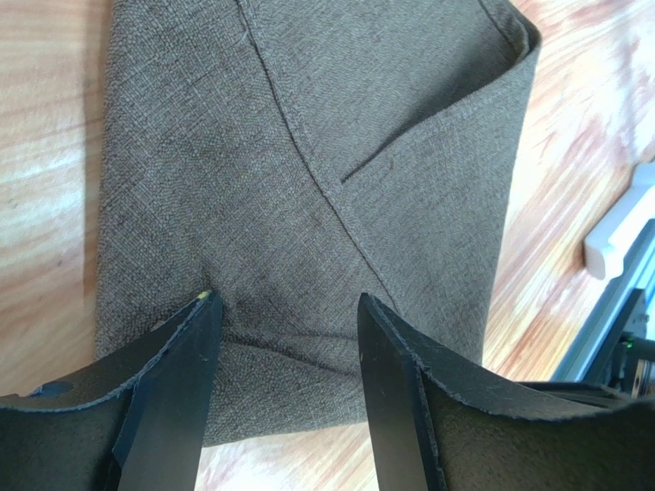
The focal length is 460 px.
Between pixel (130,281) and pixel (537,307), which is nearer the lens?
Pixel (130,281)
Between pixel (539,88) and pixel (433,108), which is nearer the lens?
Pixel (433,108)
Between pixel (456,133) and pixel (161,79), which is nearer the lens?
Pixel (161,79)
